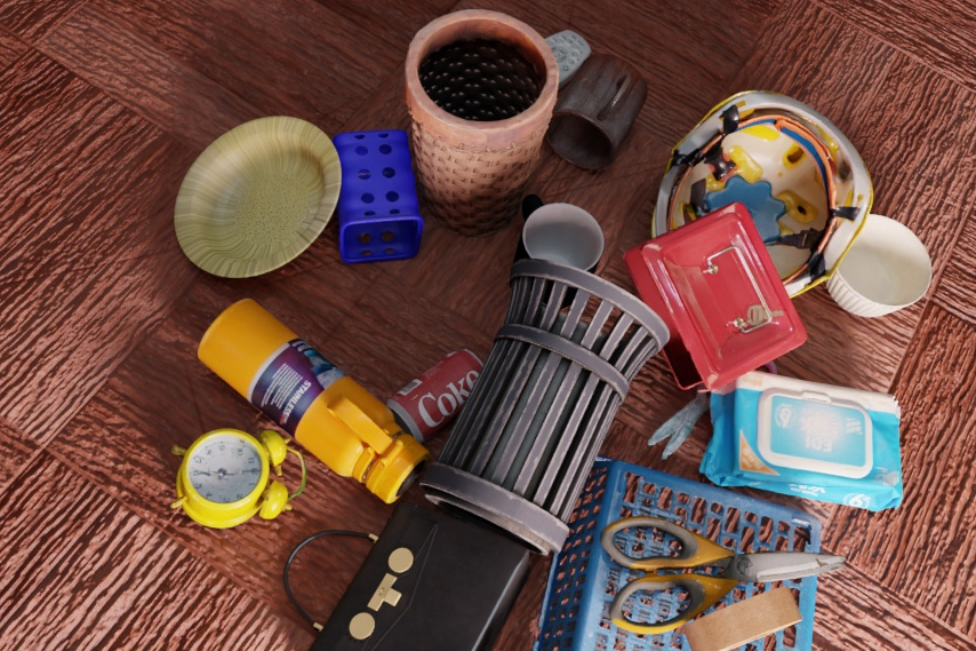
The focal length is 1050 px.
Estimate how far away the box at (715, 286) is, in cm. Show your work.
Opposite edges: (681, 226), (748, 371)
Actual size across the view ≈ 15.9 cm
Apparent size = √((748 − 681)² + (371 − 226)²) = 160 px
Distance = focal length × actual size ÷ apparent size = 1050 × 15.9 ÷ 160 = 104.3 cm
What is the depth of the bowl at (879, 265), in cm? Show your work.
Opposite edges: (905, 225), (850, 313)
Actual size across the view ≈ 11.6 cm
Apparent size = √((905 − 850)² + (313 − 225)²) = 104 px
Distance = focal length × actual size ÷ apparent size = 1050 × 11.6 ÷ 104 = 117.1 cm
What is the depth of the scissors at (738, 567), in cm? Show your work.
Opposite edges: (612, 560), (845, 560)
Actual size across the view ≈ 20.4 cm
Apparent size = 845 − 612 = 233 px
Distance = focal length × actual size ÷ apparent size = 1050 × 20.4 ÷ 233 = 91.9 cm
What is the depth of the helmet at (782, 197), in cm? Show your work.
Opposite edges: (675, 146), (861, 229)
Actual size across the view ≈ 22.2 cm
Apparent size = √((861 − 675)² + (229 − 146)²) = 204 px
Distance = focal length × actual size ÷ apparent size = 1050 × 22.2 ÷ 204 = 114.3 cm
